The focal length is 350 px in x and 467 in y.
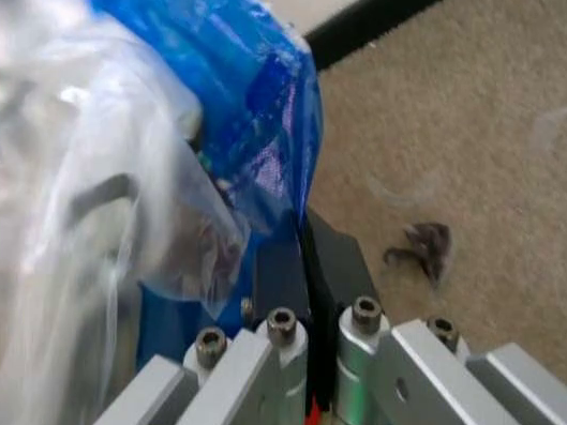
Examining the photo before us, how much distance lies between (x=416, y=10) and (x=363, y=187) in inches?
7.31

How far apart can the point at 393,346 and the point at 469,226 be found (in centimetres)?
29.1

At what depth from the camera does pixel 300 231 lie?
0.127 metres

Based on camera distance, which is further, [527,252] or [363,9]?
[363,9]

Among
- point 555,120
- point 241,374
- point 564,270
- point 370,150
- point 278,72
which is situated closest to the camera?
point 241,374

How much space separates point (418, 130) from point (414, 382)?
35.3cm

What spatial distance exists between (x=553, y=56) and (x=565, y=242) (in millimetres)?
150

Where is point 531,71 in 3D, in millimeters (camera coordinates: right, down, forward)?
(244, -105, 360)

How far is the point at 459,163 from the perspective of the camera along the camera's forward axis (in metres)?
0.358

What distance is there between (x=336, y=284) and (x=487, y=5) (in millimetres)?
418

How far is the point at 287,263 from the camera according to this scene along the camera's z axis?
0.353ft

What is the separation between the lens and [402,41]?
1.446ft

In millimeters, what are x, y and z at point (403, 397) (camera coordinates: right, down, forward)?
(27, 31, 78)

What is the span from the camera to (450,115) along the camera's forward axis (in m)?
0.381

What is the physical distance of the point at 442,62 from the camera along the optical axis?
0.407m

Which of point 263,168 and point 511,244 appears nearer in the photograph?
point 263,168

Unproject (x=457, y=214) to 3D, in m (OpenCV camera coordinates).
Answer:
(0.164, 0.002, 0.339)

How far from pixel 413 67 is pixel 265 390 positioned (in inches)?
16.14

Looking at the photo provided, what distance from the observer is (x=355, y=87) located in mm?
448

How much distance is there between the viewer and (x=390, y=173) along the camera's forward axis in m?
0.387

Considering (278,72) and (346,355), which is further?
(278,72)

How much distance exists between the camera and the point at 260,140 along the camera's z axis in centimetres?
12.4

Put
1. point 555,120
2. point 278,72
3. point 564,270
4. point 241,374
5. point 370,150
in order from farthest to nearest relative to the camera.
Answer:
point 370,150 → point 555,120 → point 564,270 → point 278,72 → point 241,374
